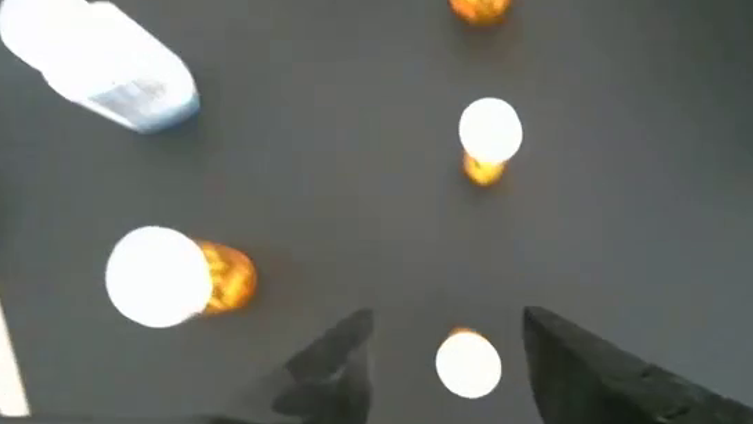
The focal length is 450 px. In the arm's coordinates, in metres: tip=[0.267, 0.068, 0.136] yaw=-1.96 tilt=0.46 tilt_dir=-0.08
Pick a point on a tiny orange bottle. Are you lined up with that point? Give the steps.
Tiny orange bottle: at (468, 362)
Spot straight below the gripper: (462, 298)
Offset right in the picture ≈ 0.003 m
Offset up in the picture ≈ -0.027 m
Picture right, in the arm's axes = (cos(yaw), sin(yaw)) = (cos(-1.96), sin(-1.96)) = (-0.379, -0.925)
Picture up, in the arm's axes = (-sin(yaw), cos(yaw)) = (0.925, -0.379)
Move = offset right × picture right + offset up × picture up = 0.003 × (-0.379, -0.925) + (-0.027) × (0.925, -0.379) = (-0.026, 0.007) m
Goal = tip + move = (0.267, 0.068) + (-0.026, 0.007) = (0.241, 0.075) m
Distance to move = √((-0.026)² + 0.007²) = 0.027 m
Lined up (within 0.02 m)? 0.027 ≥ 0.02, so no
